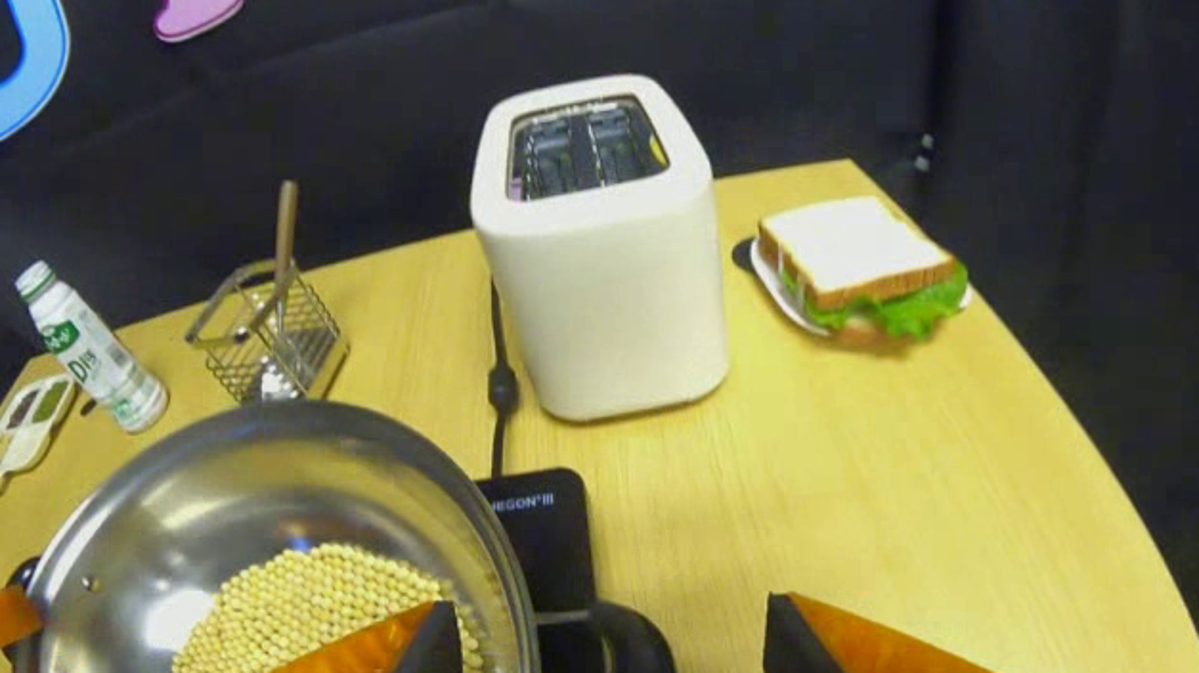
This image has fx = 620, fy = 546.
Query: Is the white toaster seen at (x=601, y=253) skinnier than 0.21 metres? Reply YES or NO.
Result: YES
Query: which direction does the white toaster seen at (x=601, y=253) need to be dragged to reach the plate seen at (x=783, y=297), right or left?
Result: right
